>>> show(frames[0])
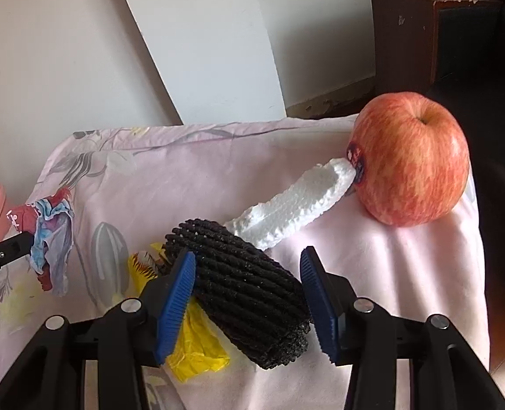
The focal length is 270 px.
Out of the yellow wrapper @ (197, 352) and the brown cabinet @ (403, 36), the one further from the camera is the brown cabinet.
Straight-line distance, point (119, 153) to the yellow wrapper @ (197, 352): 24.7 cm.
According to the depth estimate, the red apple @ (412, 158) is 11.7 cm from the camera.
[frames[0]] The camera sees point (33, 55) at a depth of 43.1 cm.
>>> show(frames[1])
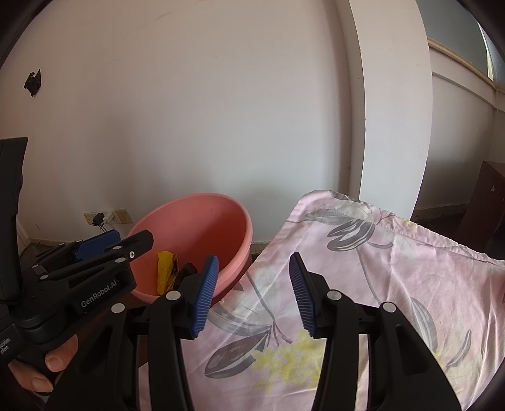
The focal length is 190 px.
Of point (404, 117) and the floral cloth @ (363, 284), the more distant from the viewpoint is point (404, 117).
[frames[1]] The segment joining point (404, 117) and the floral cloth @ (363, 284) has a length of 50.8 cm.
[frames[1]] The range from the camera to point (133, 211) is 81.3 cm.
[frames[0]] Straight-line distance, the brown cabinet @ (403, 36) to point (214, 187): 54.7 cm.
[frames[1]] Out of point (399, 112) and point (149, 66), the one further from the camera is point (149, 66).
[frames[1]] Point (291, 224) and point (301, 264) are 20.5 cm apart.
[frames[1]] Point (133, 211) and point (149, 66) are 65.6 cm apart.
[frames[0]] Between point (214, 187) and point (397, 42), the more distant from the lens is point (397, 42).
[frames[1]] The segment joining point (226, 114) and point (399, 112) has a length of 52.8 cm.
